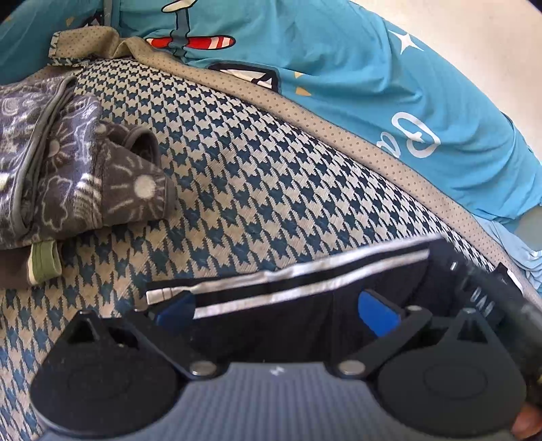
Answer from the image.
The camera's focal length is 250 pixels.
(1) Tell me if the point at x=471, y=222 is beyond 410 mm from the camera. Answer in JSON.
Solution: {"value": false}
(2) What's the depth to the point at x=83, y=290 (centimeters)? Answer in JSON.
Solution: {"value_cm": 14.1}
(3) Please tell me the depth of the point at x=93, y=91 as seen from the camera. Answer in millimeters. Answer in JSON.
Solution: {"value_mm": 225}
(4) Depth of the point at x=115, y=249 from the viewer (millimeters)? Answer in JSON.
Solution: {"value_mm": 166}
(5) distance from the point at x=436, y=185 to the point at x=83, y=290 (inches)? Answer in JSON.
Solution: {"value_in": 16.1}
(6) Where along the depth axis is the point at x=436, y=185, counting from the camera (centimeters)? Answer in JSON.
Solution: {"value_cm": 29.7}
